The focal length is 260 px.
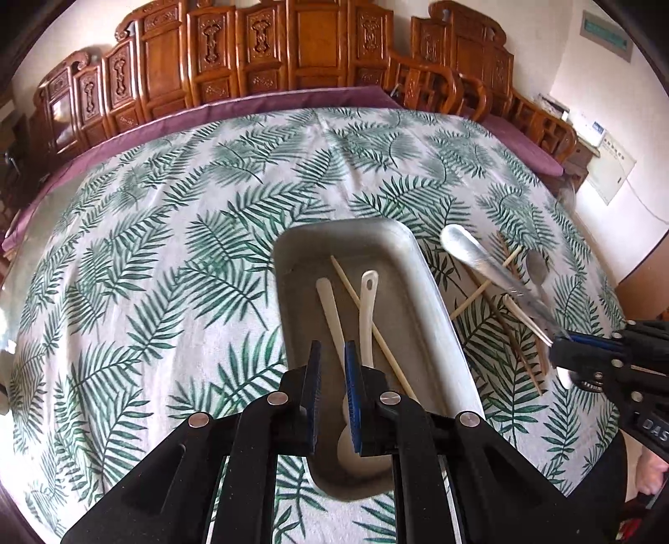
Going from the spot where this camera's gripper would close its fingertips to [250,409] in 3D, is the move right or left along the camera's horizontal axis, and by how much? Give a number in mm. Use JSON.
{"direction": "left", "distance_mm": 27}

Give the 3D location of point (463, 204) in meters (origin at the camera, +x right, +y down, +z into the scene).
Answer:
(0.194, -0.121, 0.338)

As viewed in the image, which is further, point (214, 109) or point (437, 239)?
point (214, 109)

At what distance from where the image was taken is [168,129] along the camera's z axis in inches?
27.36

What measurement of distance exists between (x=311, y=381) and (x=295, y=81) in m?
1.24

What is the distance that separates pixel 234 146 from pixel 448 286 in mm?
413

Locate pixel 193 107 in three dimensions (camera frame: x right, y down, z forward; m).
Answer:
(-0.646, -0.810, 0.837)

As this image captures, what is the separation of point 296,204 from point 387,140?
0.25 metres

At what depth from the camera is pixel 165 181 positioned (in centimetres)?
32.9

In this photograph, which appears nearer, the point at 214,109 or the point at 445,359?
the point at 445,359

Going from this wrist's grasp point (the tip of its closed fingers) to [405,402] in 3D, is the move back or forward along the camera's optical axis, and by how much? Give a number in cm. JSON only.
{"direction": "back", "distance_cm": 5.3}

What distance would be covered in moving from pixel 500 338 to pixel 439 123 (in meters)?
0.55

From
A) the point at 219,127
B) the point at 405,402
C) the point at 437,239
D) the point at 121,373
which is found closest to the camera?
the point at 405,402

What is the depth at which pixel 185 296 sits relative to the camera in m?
0.23

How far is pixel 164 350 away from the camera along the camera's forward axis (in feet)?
0.66

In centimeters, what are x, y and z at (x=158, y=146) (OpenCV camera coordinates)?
(-38.5, -30.2, 40.5)

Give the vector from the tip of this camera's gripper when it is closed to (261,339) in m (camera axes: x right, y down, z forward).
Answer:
(-0.063, 0.013, 0.086)

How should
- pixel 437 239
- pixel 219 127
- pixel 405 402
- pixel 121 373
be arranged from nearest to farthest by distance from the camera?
pixel 405 402 → pixel 121 373 → pixel 437 239 → pixel 219 127

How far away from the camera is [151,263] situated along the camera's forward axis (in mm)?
250

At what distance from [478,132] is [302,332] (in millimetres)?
699

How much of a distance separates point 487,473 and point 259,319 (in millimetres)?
213

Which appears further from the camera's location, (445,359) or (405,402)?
(445,359)

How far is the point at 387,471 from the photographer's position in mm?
161

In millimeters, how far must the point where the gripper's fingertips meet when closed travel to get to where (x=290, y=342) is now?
94

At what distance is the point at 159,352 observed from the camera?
19.8 centimetres

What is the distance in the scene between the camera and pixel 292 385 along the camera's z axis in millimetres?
91

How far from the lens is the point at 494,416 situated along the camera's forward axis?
185mm
